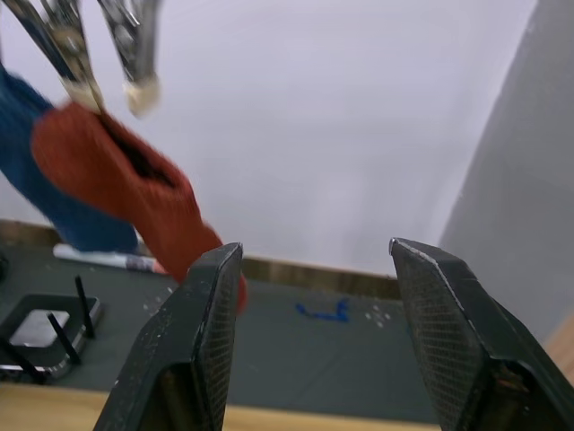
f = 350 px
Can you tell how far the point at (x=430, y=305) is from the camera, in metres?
Maybe 0.079 metres.
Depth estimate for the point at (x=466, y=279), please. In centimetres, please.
Roughly 7.2 centimetres from the viewpoint.
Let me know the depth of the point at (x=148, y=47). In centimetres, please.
About 17.7 centimetres from the camera.
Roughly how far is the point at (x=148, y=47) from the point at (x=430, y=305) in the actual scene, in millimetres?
Somewhere around 178 millimetres.
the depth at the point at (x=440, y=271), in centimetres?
Roughly 7.5 centimetres.
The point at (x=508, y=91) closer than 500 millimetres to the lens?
nope
